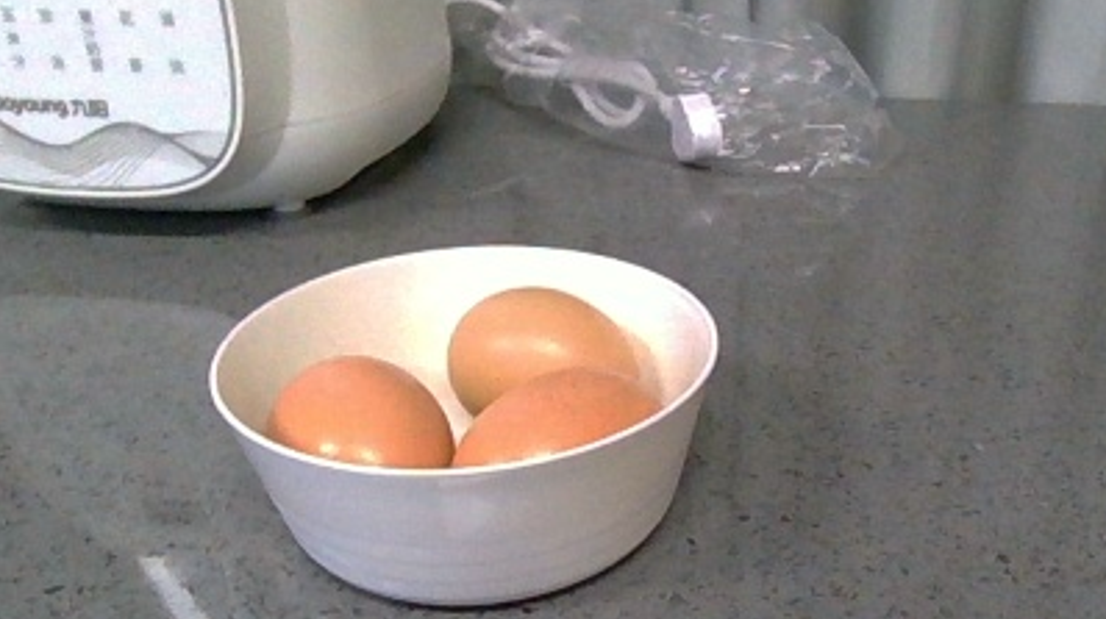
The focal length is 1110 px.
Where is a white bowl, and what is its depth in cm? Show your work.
Location: (512, 531)
Opposite edges: (232, 426), (693, 426)
Apparent size = 693 − 232 = 461 px
Actual size ≈ 10.3 cm
Distance = focal length × actual size ÷ apparent size = 1110 × 10.3 ÷ 461 = 24.8 cm
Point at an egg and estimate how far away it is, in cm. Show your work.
Location: (357, 409)
Opposite edges: (279, 396), (449, 424)
Apparent size = √((449 − 279)² + (424 − 396)²) = 172 px
Actual size ≈ 3.9 cm
Distance = focal length × actual size ÷ apparent size = 1110 × 3.9 ÷ 172 = 25.2 cm
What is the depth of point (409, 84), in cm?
48.6
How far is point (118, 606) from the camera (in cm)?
25.3
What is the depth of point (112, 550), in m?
0.270
